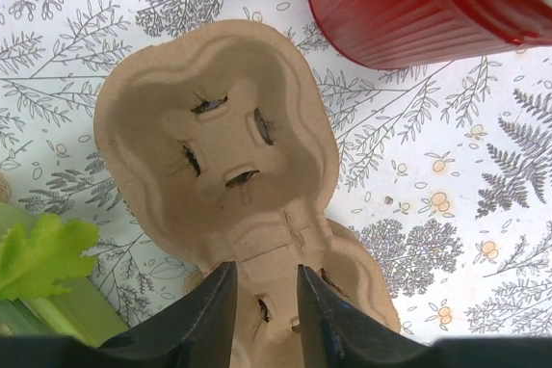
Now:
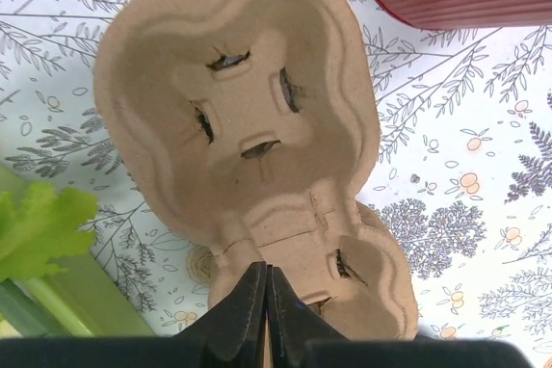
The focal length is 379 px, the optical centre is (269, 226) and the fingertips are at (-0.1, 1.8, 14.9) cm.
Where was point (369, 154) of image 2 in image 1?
[331, 172]
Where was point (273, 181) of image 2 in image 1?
[251, 203]
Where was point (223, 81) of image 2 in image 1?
[205, 122]
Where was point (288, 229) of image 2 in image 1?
[266, 244]
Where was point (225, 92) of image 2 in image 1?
[208, 132]
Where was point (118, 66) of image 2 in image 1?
[113, 111]
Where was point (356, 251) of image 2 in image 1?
[336, 266]
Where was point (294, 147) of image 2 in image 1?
[271, 175]
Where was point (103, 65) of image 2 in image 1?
[101, 110]
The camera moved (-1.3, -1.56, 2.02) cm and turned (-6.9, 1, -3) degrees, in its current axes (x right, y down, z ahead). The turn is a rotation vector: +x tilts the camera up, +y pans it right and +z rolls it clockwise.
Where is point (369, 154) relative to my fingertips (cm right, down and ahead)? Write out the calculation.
Match in image 1: (331, 172)
Lens distortion: small
Corrected for the turn = (331, 172) rotated by (6.9, -1, 3) degrees = (330, 128)
Disparity in x = 330 - 369 = -39 px
Pixels from centre = 330 - 269 = 61 px
Depth = (focal length × move right - pixels from centre × move ahead) / disparity = (379 × (-1.3) - 61 × 2.02) / (-39) = (-492.7 - 123.22) / (-39) = -615.92 / (-39) = 15.8 cm
Right of the camera = (x - centre x) × depth / focal length = (369 - 269) × 15.8 / 379 = 4.2 cm
Down from the camera = (y - centre y) × depth / focal length = (154 - 226) × 15.8 / 379 = -3.0 cm
From the fingertips = (right, down, depth) - fingertips = (4.2, -3.0, 15.8) - (-0.1, 1.8, 14.9) = (4.3, -4.8, 0.9) cm
Would closing now pinch that exact spot? no
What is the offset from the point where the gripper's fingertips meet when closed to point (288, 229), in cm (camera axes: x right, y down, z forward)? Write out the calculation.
Match in image 1: (266, 244)
Lens distortion: small
Corrected for the turn = (266, 244) rotated by (6.9, -1, 3) degrees = (260, 198)
Disparity in y = 198 - 229 = -31 px
Pixels from centre = 198 - 226 = -28 px
Depth = (focal length × move down - pixels from centre × move ahead) / disparity = (379 × (-1.56) - (-28) × 2.02) / (-31) = (-591.24 - (-56.56)) / (-31) = -534.68 / (-31) = 17.2 cm
Right of the camera = (x - centre x) × depth / focal length = (288 - 269) × 17.2 / 379 = 0.9 cm
Down from the camera = (y - centre y) × depth / focal length = (229 - 226) × 17.2 / 379 = 0.1 cm
From the fingertips = (right, down, depth) - fingertips = (0.9, 0.1, 17.2) - (-0.1, 1.8, 14.9) = (1.0, -1.7, 2.3) cm
Would closing now pinch that exact spot? no
